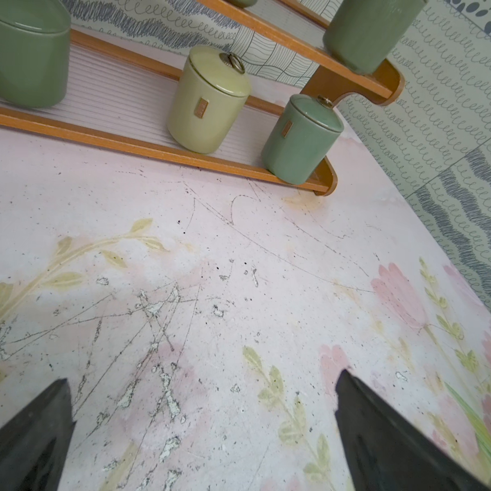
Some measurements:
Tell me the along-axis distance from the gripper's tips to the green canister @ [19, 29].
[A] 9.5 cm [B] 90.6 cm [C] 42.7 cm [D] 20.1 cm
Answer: D
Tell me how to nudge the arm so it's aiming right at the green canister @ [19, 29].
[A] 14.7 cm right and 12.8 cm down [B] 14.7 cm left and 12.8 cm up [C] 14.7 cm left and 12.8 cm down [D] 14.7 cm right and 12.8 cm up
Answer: B
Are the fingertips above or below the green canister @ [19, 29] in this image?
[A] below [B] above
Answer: A
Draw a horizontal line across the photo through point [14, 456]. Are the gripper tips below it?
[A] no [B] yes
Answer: A
